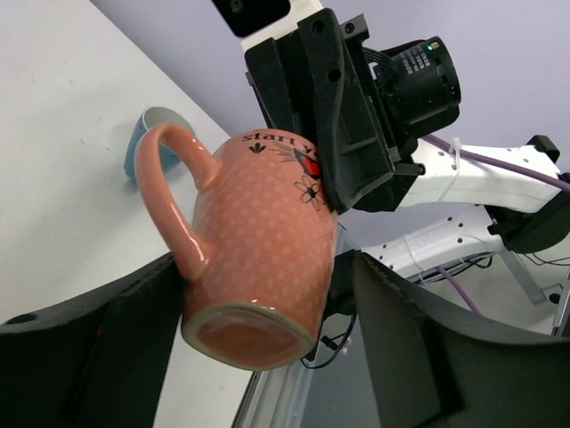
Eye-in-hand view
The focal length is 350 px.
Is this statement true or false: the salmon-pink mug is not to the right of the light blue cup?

false

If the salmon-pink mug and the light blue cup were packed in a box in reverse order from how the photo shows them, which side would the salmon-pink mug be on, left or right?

left

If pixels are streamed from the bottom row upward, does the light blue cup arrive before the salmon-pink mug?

no

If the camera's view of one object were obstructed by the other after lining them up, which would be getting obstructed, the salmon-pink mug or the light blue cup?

the light blue cup

